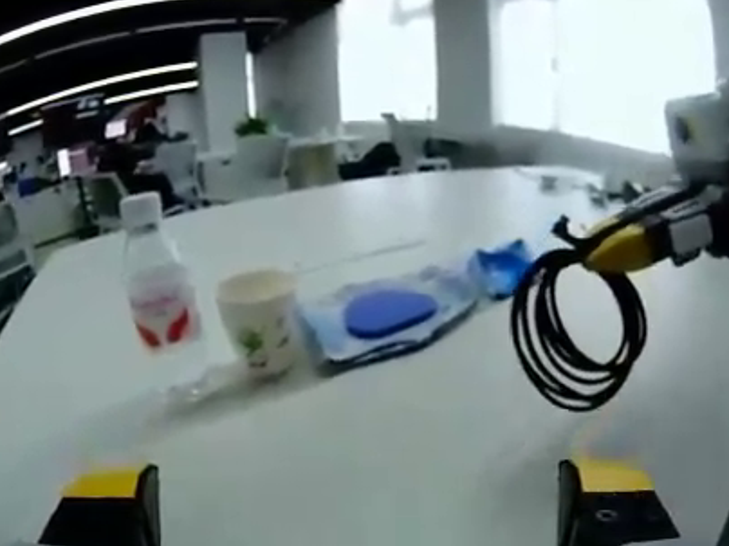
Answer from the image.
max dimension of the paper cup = 0.095 m
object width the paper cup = 0.058 m
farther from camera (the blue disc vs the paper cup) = The blue disc
